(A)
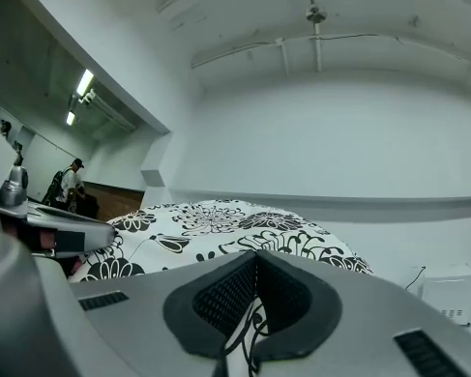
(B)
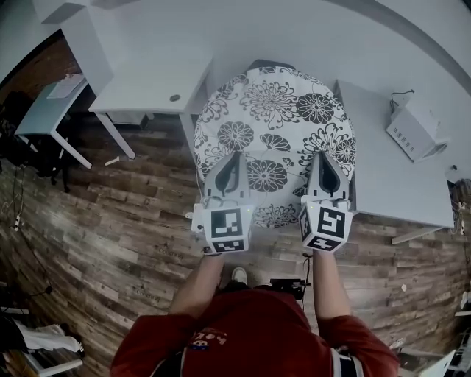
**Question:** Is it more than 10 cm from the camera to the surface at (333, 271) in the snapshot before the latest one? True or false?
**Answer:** False

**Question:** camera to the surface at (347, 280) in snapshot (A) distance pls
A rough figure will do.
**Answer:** I'd estimate 4 cm.

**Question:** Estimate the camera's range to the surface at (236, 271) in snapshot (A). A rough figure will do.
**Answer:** About 7 cm from the camera.

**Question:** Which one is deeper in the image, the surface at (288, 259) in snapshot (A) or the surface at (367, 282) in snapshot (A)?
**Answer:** Looks like the surface at (288, 259) in snapshot (A).

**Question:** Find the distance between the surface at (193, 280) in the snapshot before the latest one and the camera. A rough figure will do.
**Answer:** The camera is 6 cm from the surface at (193, 280) in the snapshot before the latest one.

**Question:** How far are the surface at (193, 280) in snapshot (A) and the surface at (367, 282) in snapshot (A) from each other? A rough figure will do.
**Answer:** Just about 7 cm.

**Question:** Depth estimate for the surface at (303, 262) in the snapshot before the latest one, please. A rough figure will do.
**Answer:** It's about 7 cm away.

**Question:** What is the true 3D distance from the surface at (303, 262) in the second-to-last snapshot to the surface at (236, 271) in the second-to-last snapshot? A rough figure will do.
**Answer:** About 3 cm, straight-line.

